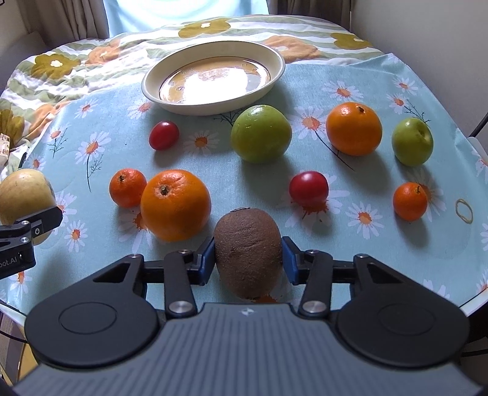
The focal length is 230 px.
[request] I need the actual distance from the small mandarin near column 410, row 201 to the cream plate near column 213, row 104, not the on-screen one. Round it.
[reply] 0.21 m
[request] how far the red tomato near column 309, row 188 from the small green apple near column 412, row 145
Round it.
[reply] 0.13 m
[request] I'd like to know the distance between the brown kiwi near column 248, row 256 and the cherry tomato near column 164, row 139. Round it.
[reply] 0.16 m
